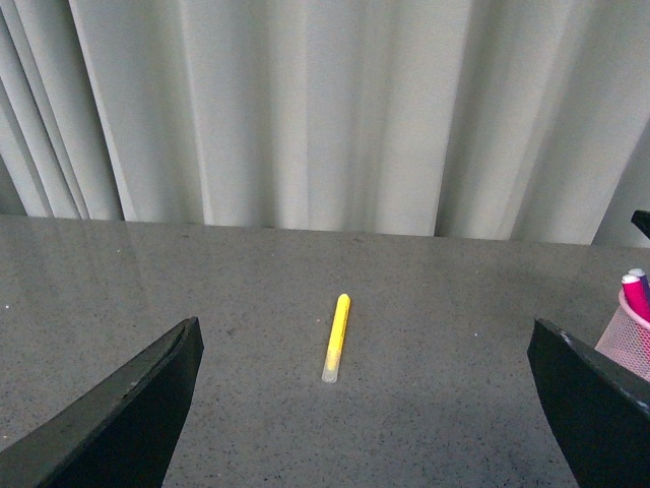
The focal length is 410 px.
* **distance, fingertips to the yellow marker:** 35 cm
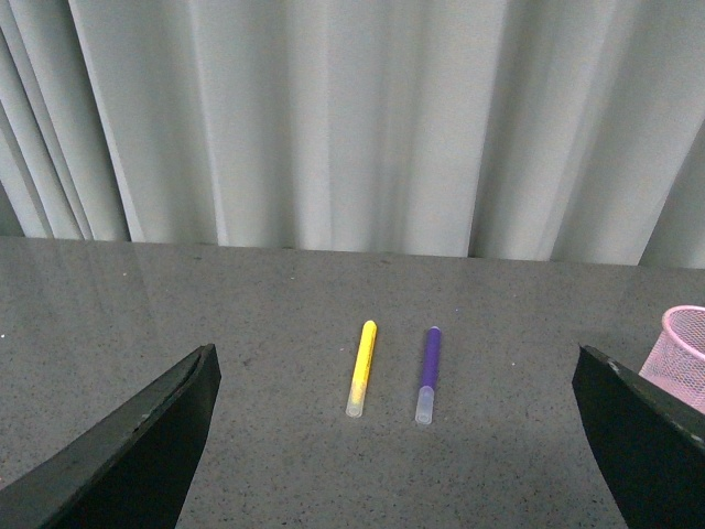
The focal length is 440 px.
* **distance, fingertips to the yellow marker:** 35 cm
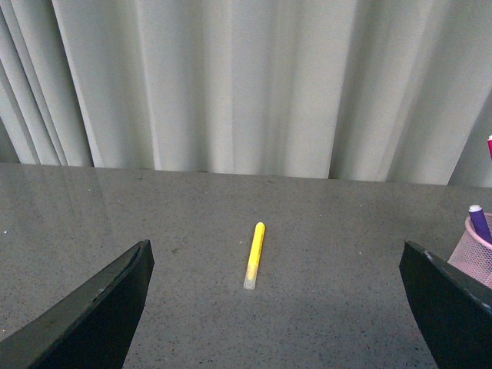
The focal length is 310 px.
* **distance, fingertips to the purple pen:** 42 cm
